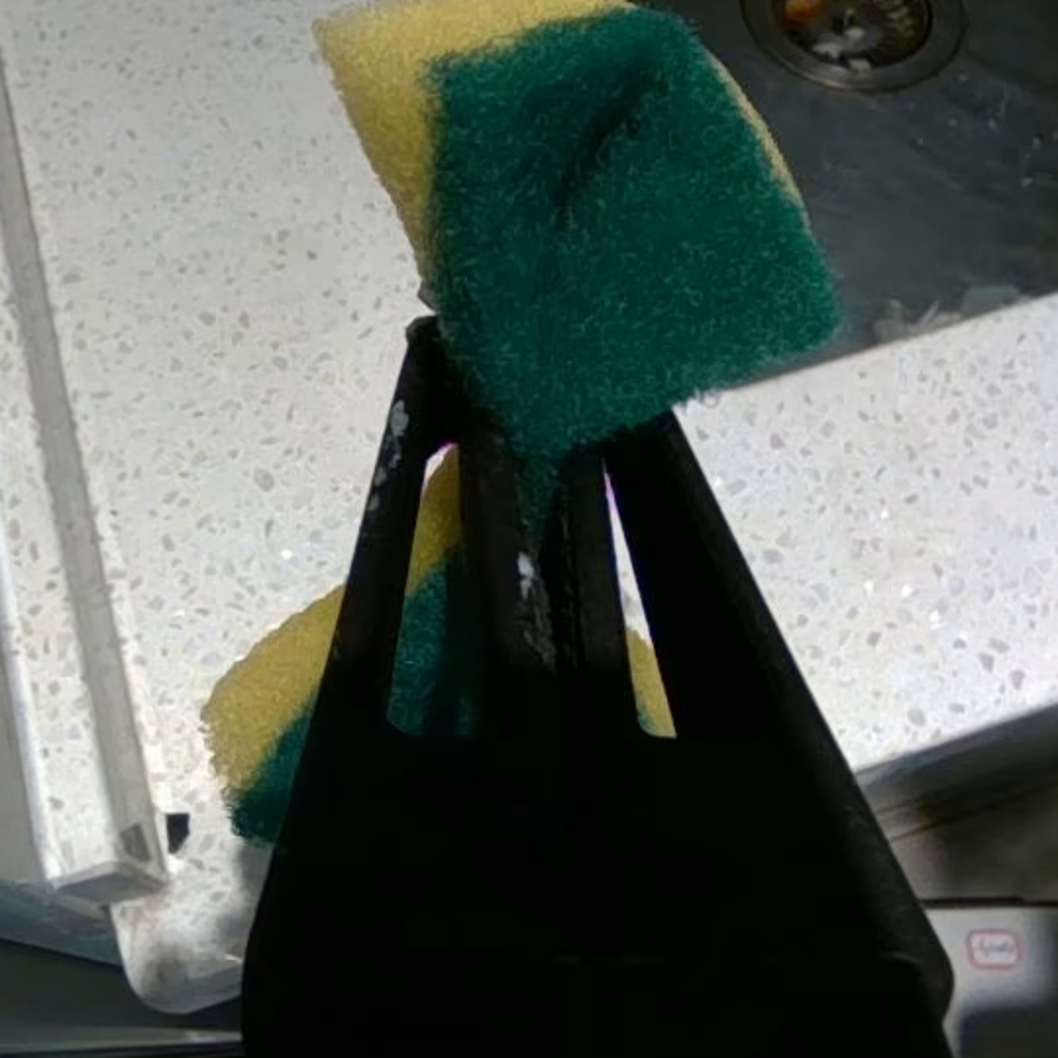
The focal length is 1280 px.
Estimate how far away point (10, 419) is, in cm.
29.2
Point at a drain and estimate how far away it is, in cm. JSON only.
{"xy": [852, 8], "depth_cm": 67.8}
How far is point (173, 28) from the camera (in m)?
0.400
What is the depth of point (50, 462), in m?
0.295
